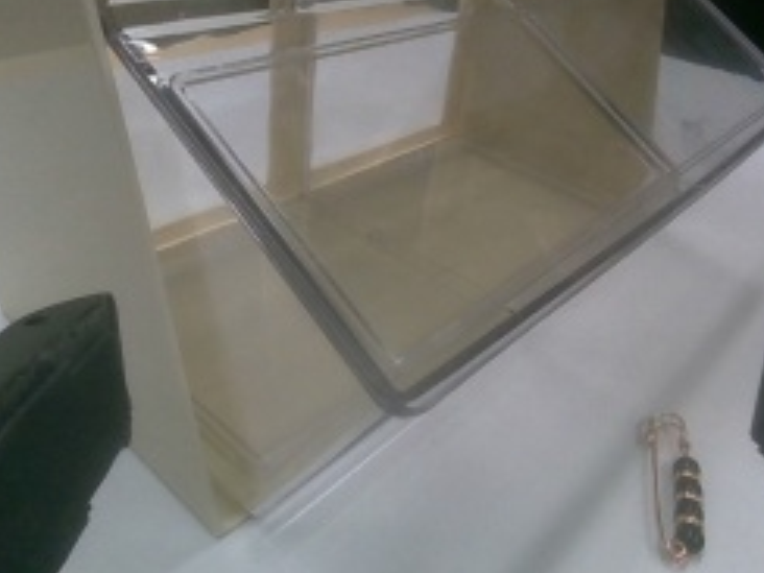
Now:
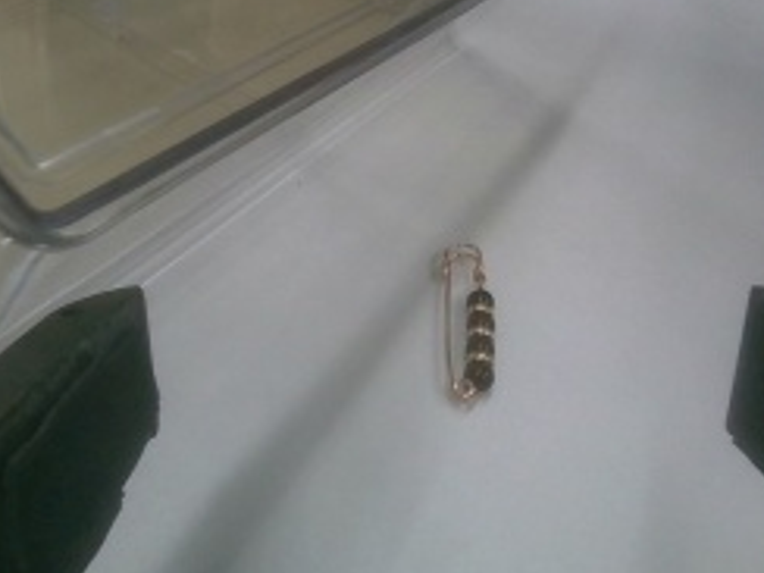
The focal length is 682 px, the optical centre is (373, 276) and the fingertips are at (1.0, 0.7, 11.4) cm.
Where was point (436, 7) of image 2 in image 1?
[642, 225]
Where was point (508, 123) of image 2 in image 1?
[705, 296]
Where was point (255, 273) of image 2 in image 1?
[482, 434]
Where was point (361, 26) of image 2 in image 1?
[586, 248]
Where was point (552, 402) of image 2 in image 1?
out of view
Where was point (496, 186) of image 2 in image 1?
[695, 358]
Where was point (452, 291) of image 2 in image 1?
[658, 458]
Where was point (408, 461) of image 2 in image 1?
out of view
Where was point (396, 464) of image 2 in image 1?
out of view
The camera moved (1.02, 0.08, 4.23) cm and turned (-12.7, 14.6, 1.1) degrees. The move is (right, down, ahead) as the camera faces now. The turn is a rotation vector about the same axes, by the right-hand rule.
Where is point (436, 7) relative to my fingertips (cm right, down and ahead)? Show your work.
In image 1: (642, 225)
Lens distortion: small
Without the rotation = (642, 225) rotated by (12.7, -14.6, -1.1) degrees = (460, 72)
Shift in y = 72 - 7 = 65 px
Pixels from centre = 72 - 276 = -204 px
Depth = (focal length * move down - pixels from centre * move ahead) / shift = (682 * 0.08 - (-204) * 4.23) / 65 = (54.56 - (-862.92)) / 65 = 917.48 / 65 = 14.1 cm
Right of the camera = (x - centre x) * depth / focal length = (436 - 373) * 14.1 / 682 = 1.3 cm
Down from the camera = (y - centre y) * depth / focal length = (7 - 276) * 14.1 / 682 = -5.6 cm
Offset = (right, down, depth) - fingertips = (1.3, -5.6, 14.1) - (1.0, 0.7, 11.4) = (0.3, -6.3, 2.7) cm
Between the fingers? no
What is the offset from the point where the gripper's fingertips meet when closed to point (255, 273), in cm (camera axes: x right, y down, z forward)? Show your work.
In image 1: (482, 434)
Lens distortion: small
Without the rotation = (482, 434) rotated by (12.7, -14.6, -1.1) degrees = (307, 278)
Shift in x = 307 - 255 = 52 px
Pixels from centre = 307 - 373 = -66 px
Depth = (focal length * move right - pixels from centre * move ahead) / shift = (682 * 1.02 - (-66) * 4.23) / 52 = (695.64 - (-279.18)) / 52 = 974.82 / 52 = 18.7 cm
Right of the camera = (x - centre x) * depth / focal length = (255 - 373) * 18.7 / 682 = -3.2 cm
Down from the camera = (y - centre y) * depth / focal length = (273 - 276) * 18.7 / 682 = -0.1 cm
Offset = (right, down, depth) - fingertips = (-3.2, -0.1, 18.7) - (1.0, 0.7, 11.4) = (-4.2, -0.8, 7.3) cm
Between the fingers? no
